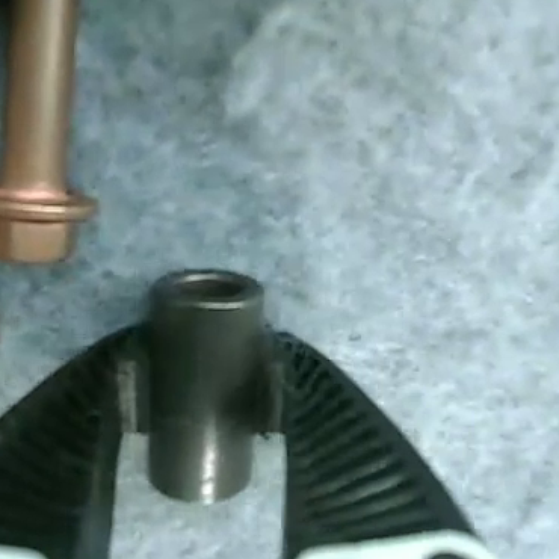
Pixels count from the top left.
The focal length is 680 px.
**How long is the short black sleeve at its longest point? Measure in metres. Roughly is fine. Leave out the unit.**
0.04

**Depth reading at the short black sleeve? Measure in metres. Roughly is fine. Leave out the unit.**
0.10

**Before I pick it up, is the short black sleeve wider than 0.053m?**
no

